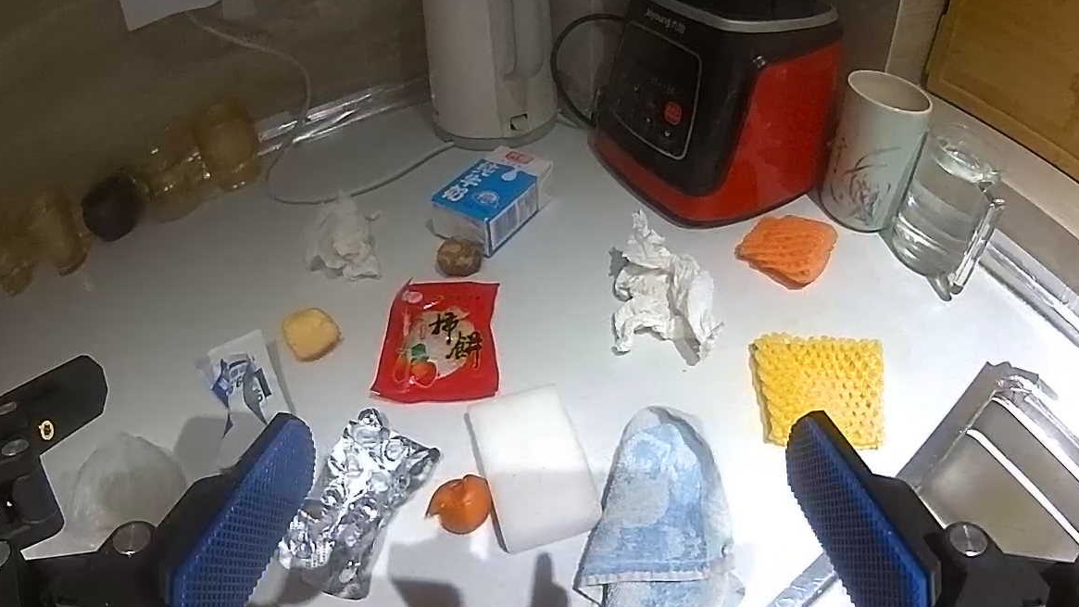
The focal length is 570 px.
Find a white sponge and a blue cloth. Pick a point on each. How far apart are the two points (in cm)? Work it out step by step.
White sponge: pixel (532, 460), depth: about 32.5 cm
Blue cloth: pixel (660, 556), depth: about 27.3 cm
Gap in the image plane: about 8.1 cm
Depth gap = 32.5 - 27.3 = 5.2 cm
Distance = sqrt(gap in the image plane^2 + depth gap^2) = sqrt(8.1^2 + 5.2^2) = 9.6 cm
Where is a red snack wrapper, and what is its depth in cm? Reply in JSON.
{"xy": [439, 339], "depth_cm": 41.4}
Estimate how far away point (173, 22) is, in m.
0.497
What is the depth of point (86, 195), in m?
0.521
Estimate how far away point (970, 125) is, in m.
0.485
